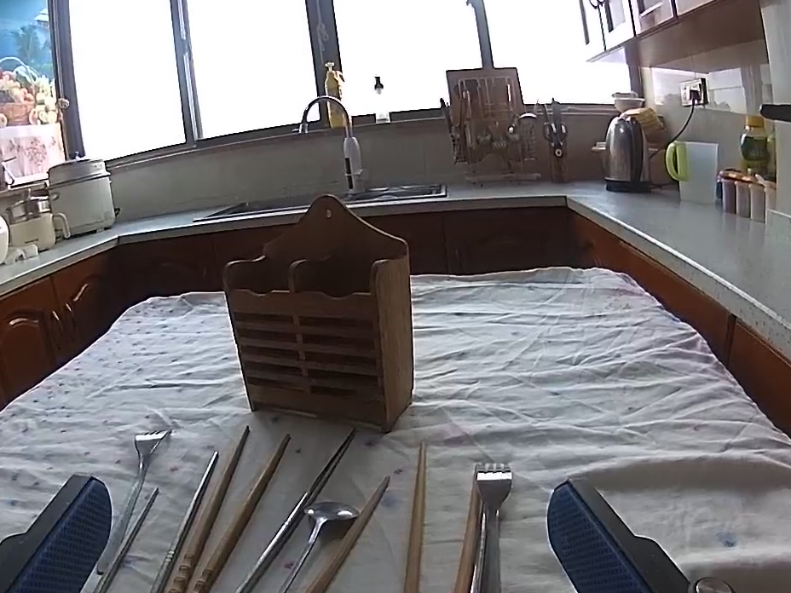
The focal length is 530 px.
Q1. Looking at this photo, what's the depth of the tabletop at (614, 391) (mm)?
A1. 419 millimeters.

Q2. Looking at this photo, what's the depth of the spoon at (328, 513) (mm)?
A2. 326 millimeters.

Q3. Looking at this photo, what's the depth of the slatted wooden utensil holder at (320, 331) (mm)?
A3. 424 millimeters.

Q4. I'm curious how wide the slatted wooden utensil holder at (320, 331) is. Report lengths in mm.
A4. 159 millimeters.

